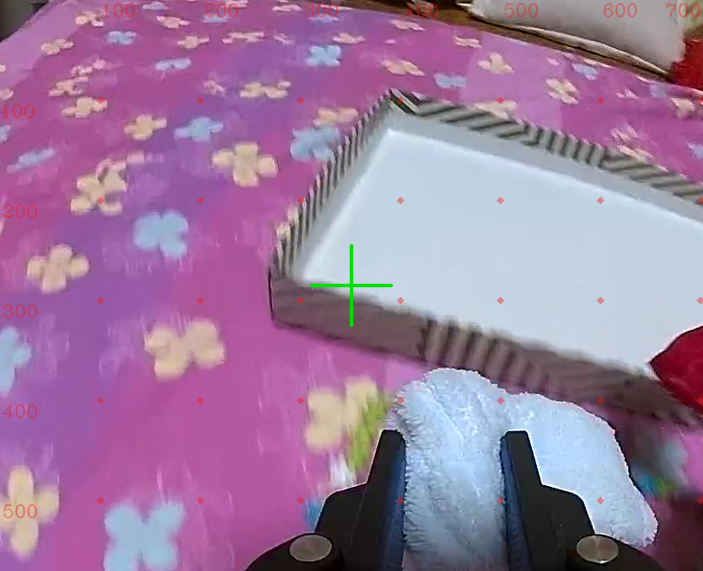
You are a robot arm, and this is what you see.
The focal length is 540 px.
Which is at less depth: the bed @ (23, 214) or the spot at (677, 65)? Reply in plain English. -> I'd say the bed @ (23, 214).
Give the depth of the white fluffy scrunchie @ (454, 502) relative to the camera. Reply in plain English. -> About 10.2 centimetres.
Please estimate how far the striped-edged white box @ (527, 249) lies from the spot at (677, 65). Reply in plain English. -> I'd say 73.0 centimetres.
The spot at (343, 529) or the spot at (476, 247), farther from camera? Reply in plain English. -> The spot at (476, 247).
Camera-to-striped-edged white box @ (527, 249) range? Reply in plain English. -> 33.6 centimetres.
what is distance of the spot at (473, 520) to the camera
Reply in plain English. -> It's roughly 10.1 centimetres from the lens.
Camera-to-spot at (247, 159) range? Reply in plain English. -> It's about 36.8 centimetres away.
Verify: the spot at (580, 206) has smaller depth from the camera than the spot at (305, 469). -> no
